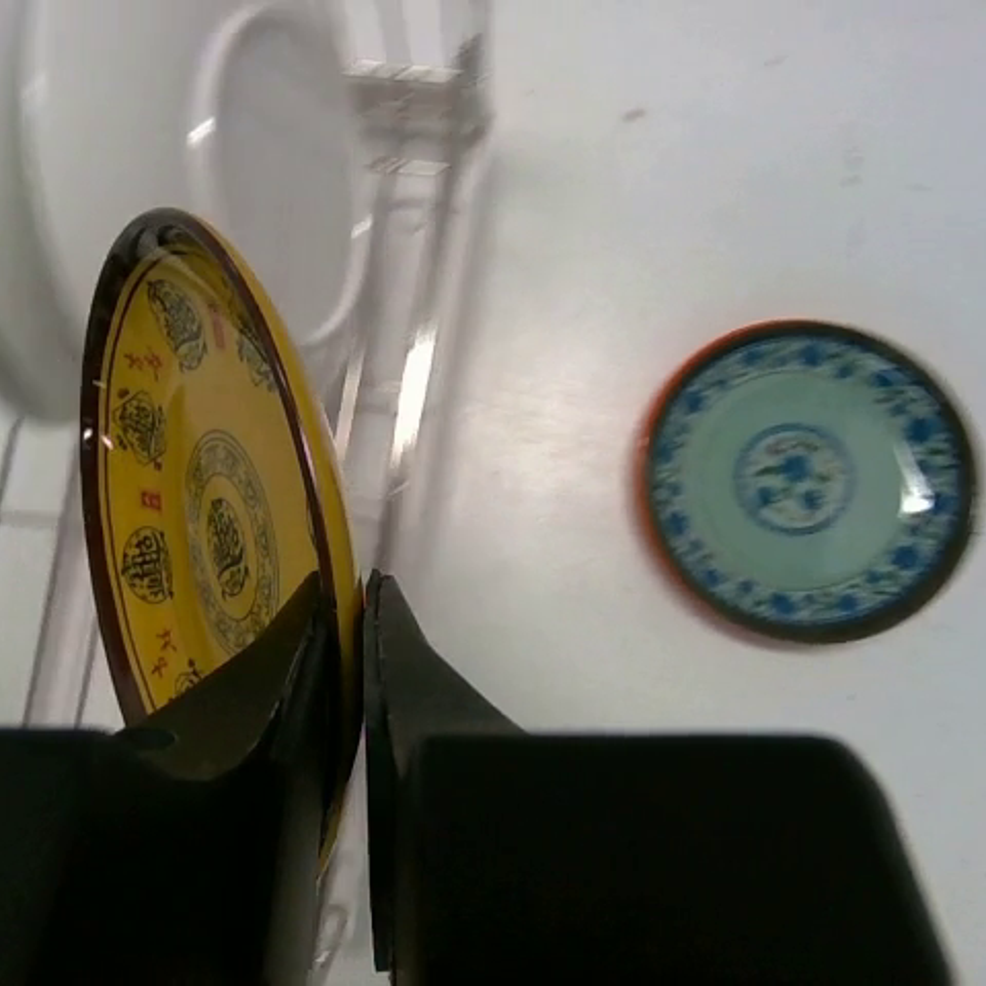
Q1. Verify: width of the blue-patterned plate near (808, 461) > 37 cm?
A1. no

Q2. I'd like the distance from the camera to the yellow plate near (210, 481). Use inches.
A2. Somewhere near 7.5 in.

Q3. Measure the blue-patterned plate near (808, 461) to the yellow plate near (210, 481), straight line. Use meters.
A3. Estimated: 0.308 m.

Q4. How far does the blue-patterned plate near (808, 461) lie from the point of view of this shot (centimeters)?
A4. The camera is 38.0 cm from the blue-patterned plate near (808, 461).

